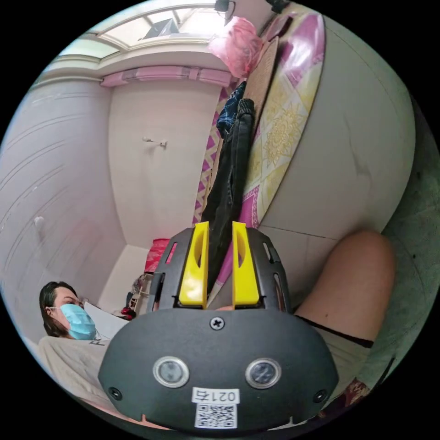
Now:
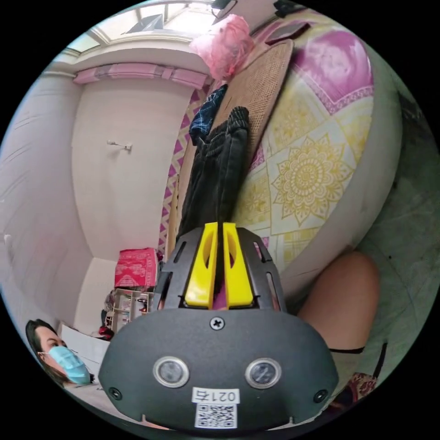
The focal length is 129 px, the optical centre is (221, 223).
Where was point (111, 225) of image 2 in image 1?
[146, 215]
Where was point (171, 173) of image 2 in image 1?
[205, 168]
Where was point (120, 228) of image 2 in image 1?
[155, 218]
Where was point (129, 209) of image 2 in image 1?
[164, 200]
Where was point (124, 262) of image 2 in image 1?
[157, 250]
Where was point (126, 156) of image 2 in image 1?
[162, 152]
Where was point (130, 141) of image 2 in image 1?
[165, 138]
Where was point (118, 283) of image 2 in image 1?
[147, 269]
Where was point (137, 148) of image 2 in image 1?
[172, 144]
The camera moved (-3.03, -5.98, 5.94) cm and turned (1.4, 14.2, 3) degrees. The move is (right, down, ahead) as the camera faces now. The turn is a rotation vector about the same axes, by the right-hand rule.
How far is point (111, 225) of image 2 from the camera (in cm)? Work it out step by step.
In image 1: (146, 215)
Lens distortion: too large to triangulate
Depth ≈ 202.0 cm
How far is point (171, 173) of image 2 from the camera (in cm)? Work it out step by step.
In image 1: (205, 168)
Lens distortion: small
Corrected for the turn = (205, 168) rotated by (-1.4, -14.2, -3) degrees = (168, 170)
Parallax in x = 168 − 171 = -3 px, too small to triangulate
Depth ≈ 182.0 cm
